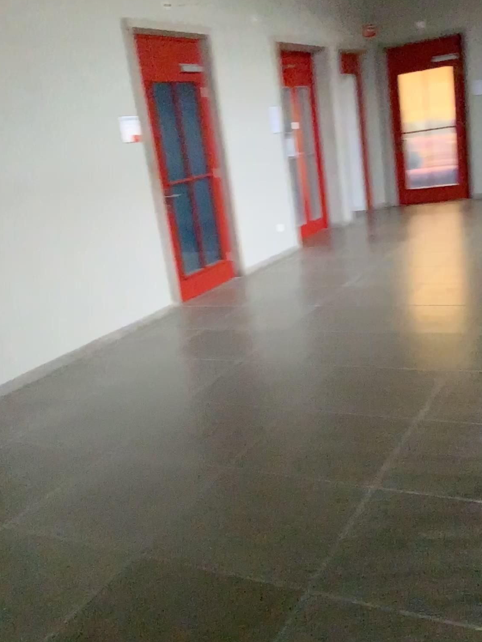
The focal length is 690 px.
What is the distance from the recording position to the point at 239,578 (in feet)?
7.51

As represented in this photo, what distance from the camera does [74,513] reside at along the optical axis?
2.86 m

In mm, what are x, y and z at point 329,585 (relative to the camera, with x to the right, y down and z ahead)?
(285, 848, 2191)

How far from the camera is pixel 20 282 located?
15.6 feet

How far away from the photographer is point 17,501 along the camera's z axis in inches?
120

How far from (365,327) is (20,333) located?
2.41 meters

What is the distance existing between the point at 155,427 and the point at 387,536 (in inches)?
62.6

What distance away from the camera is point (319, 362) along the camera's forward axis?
4.27 metres

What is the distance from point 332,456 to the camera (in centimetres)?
304

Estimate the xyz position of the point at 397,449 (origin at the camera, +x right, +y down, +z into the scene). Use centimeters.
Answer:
(69, 57, 302)

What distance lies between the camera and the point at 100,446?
350cm

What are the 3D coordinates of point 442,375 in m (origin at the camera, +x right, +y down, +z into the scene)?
(1.11, 0.30, 3.77)

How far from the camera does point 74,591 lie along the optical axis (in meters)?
2.34

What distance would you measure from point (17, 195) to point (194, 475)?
105 inches

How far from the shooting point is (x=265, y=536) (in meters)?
2.51
